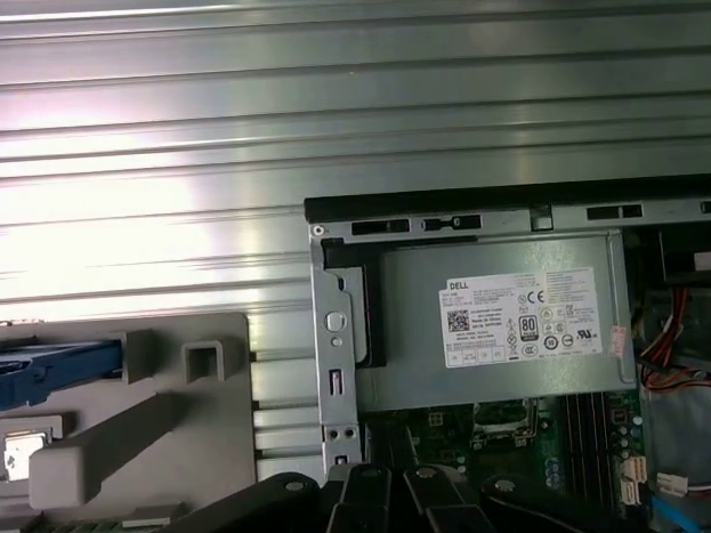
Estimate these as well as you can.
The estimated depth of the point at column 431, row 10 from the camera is 391 millimetres.
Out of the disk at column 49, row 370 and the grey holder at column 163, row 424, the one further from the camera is the grey holder.
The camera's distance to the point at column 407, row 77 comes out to 387 millimetres.
